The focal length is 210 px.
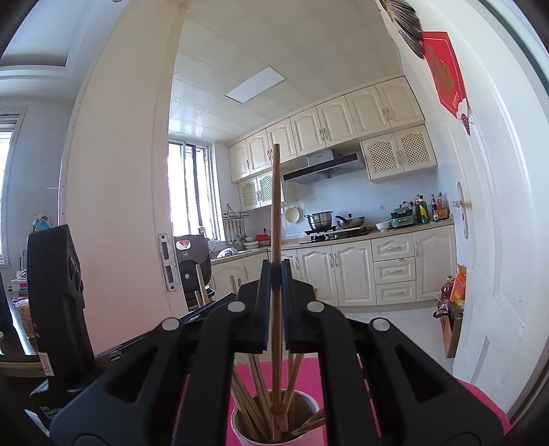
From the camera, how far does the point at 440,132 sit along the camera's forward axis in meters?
1.187

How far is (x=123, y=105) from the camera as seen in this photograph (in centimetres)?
39.5

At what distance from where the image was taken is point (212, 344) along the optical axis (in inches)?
2.31

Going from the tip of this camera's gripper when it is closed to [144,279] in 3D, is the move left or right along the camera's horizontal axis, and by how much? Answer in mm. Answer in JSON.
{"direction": "left", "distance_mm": 305}

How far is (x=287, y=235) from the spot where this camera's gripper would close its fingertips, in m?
2.839

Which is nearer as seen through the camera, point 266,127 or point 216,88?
point 216,88

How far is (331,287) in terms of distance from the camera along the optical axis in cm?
206.8

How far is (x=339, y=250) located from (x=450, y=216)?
116.3 cm

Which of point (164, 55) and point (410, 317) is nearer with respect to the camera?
point (164, 55)

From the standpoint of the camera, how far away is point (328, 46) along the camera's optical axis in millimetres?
1329

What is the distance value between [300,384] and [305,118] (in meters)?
2.534

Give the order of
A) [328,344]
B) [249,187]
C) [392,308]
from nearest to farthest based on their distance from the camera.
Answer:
[328,344] → [392,308] → [249,187]

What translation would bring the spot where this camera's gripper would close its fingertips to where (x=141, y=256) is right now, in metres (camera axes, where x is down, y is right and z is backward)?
(0.067, -0.310, -0.281)

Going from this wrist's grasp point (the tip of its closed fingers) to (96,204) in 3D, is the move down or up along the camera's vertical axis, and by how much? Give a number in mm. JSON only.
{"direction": "up", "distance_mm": 52}

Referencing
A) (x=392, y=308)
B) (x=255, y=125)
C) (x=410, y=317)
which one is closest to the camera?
(x=410, y=317)

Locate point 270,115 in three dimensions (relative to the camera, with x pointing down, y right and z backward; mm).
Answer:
(-1194, -70, -2433)

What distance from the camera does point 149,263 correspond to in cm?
42.5

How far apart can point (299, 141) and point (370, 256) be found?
59.69 inches

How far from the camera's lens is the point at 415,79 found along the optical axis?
4.165ft

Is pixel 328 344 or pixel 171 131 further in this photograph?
pixel 171 131

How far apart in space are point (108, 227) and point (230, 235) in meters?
2.519

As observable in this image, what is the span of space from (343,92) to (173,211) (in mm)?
2446

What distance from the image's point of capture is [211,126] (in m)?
2.455

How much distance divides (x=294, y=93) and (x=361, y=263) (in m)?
1.885

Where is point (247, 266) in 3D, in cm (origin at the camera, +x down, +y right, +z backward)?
(58.4, -30.2, -220.2)

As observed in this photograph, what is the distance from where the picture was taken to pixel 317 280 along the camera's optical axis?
216.1cm

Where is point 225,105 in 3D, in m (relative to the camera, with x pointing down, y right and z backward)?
(-1.164, -0.554, -2.072)
